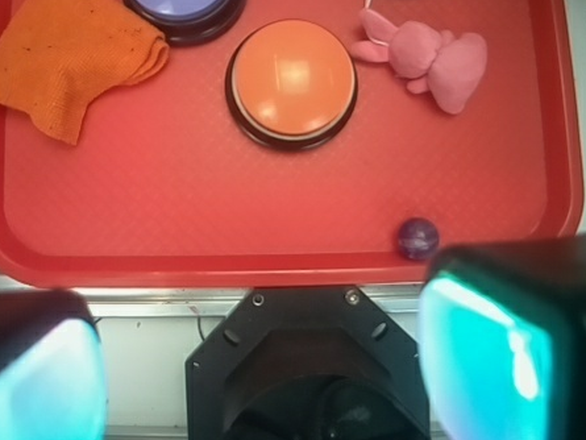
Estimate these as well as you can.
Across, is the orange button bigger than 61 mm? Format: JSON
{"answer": true}

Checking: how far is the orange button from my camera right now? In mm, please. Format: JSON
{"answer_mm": 263}

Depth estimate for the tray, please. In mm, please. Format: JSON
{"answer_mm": 291}

